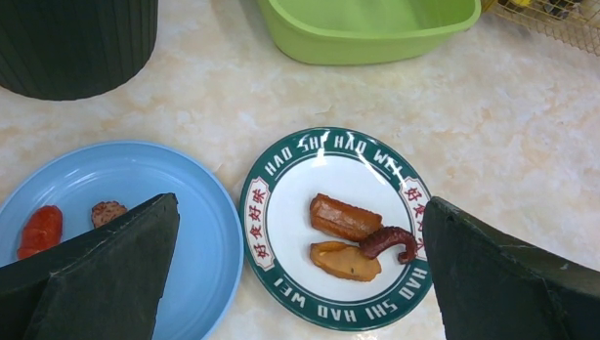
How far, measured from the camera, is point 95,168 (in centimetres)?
37.5

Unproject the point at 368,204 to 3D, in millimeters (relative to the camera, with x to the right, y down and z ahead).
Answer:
(71, 35, 438)

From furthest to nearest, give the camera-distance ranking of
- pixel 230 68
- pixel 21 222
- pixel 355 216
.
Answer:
pixel 230 68
pixel 355 216
pixel 21 222

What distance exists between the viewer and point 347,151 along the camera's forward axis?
1.473ft

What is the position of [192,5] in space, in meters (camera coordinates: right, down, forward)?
(-0.131, -0.201, 0.504)

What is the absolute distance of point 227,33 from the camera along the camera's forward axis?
0.50 m

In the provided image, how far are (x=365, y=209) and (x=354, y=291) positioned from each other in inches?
3.38

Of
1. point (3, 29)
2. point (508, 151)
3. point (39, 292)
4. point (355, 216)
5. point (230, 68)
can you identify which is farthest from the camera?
point (508, 151)

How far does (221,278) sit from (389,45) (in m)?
0.31

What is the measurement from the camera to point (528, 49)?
0.62 metres

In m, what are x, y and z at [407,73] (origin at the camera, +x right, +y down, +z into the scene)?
(0.137, -0.124, 0.538)

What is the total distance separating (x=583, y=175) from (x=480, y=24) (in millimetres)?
255

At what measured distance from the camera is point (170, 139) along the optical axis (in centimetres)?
42.1

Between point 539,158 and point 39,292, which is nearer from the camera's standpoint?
point 39,292

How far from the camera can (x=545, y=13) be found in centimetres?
57.8

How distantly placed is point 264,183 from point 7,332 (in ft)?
1.13

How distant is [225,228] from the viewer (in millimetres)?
377

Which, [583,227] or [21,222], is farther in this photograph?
[583,227]

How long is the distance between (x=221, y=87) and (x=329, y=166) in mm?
148

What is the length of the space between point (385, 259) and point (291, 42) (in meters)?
0.25

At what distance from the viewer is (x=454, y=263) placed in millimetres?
120

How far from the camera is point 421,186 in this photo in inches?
17.30

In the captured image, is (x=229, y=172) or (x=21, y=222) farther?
(x=229, y=172)
